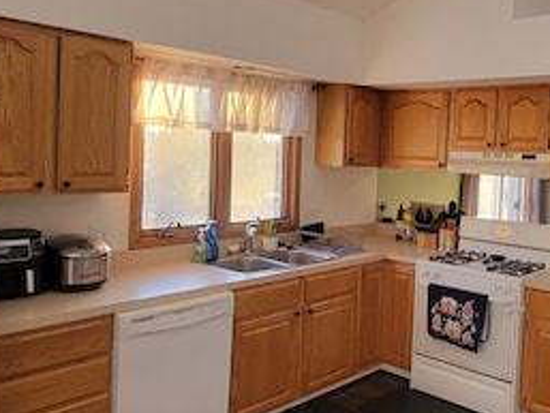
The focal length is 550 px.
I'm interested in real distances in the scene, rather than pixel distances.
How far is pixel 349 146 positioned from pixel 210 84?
3.59 ft

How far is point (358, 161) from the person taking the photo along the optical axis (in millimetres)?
3953

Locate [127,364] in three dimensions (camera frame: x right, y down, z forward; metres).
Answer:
(-0.59, 0.67, 2.57)

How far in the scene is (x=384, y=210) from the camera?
450cm

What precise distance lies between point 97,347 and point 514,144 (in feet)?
8.22

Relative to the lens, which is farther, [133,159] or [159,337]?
[133,159]

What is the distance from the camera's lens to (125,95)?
2.79m

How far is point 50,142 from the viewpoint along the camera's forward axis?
8.49ft

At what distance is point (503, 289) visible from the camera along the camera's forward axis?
9.76 ft

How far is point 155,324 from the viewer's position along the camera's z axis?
103 inches

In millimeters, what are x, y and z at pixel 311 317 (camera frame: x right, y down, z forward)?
(256, 652, 3307)

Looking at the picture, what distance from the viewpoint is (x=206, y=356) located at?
2835 millimetres

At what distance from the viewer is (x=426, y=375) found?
3.40m

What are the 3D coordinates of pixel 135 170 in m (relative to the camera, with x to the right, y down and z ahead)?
(-0.72, -0.21, 3.24)

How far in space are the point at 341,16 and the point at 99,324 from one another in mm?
2459

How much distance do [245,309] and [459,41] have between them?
2.05 metres

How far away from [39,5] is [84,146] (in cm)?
62

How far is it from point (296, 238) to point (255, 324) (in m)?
1.06

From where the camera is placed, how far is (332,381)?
3515 millimetres
